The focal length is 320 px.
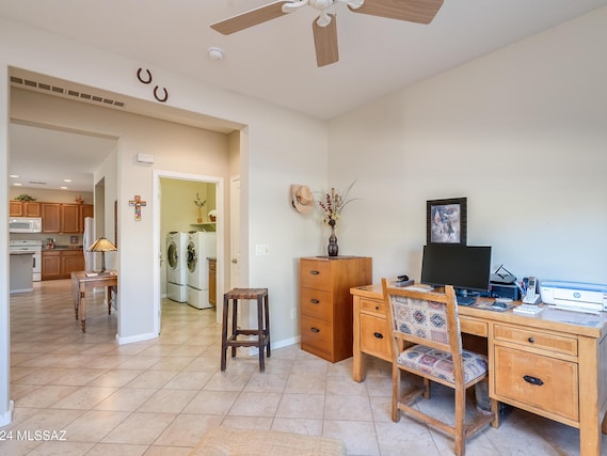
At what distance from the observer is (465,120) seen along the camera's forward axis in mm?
2667

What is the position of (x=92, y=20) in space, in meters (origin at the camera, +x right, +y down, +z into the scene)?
(-1.40, -1.38, 2.18)

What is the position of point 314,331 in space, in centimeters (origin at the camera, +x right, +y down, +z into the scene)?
(12, 107, 331)

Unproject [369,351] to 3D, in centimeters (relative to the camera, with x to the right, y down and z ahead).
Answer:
(55, 103, 263)

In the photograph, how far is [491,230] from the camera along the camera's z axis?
2.49m

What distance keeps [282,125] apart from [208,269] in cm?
301

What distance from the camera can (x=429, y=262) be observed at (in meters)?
2.62

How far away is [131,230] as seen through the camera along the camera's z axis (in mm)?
3830

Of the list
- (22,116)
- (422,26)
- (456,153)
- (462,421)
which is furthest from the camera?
(22,116)

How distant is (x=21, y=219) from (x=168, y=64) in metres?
8.78

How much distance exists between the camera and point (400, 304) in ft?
6.52

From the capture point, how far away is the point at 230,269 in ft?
15.1

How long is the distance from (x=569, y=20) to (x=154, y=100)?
3.13m

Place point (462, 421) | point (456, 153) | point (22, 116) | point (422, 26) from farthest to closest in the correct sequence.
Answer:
point (22, 116), point (456, 153), point (422, 26), point (462, 421)

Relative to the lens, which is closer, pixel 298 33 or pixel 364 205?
pixel 298 33

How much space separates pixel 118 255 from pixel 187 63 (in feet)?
7.56

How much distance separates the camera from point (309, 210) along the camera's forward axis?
3.79 m

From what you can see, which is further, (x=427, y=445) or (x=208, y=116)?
(x=208, y=116)

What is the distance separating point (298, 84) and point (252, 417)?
9.29 ft

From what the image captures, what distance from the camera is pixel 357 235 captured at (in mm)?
3620

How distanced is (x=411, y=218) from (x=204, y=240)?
3.71m

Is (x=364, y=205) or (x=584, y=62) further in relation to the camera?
(x=364, y=205)

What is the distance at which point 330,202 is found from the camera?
3797 mm
